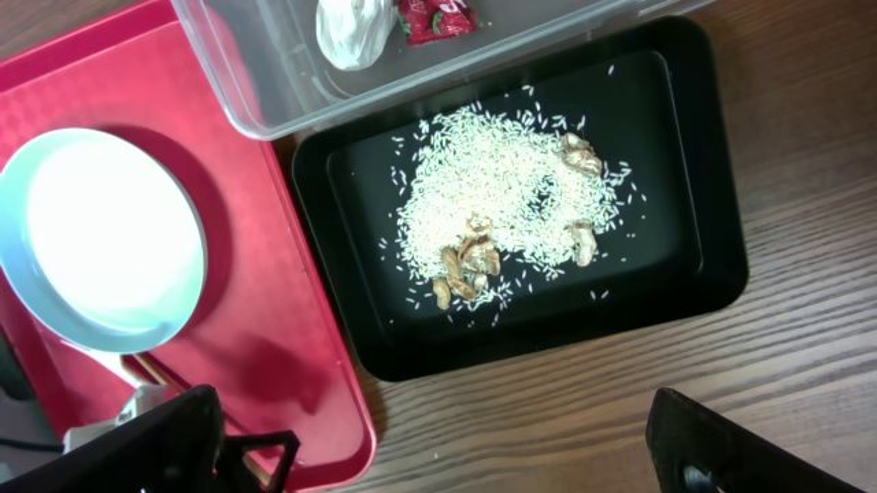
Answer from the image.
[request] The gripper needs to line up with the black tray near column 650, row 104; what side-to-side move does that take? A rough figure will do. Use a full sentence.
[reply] The side-to-side move that centers the gripper on the black tray is 6 inches to the right.
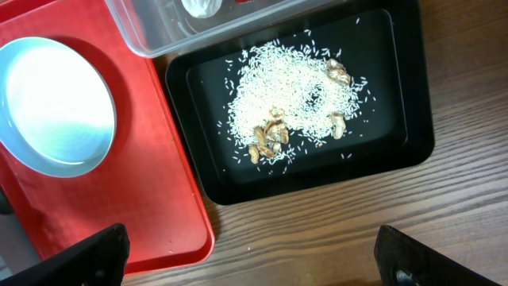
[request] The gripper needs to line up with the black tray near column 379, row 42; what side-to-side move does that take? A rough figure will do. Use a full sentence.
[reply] The side-to-side move that centers the gripper on the black tray is 6 inches to the right.
